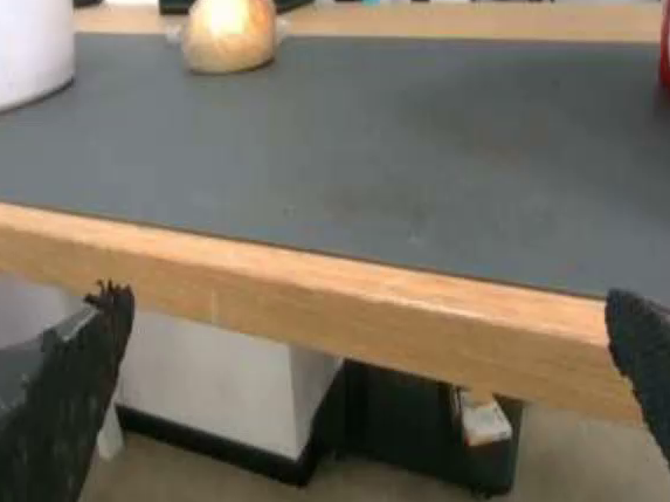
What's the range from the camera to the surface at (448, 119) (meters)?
0.419

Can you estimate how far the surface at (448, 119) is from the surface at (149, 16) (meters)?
0.576

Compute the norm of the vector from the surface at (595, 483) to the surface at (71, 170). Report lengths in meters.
1.174

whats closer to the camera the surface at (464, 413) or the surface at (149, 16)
surface at (149, 16)

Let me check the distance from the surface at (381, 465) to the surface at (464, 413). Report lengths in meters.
0.208

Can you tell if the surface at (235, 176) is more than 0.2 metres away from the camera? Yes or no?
Yes.

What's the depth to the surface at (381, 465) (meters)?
1.281

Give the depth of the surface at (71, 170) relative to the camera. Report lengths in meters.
0.377

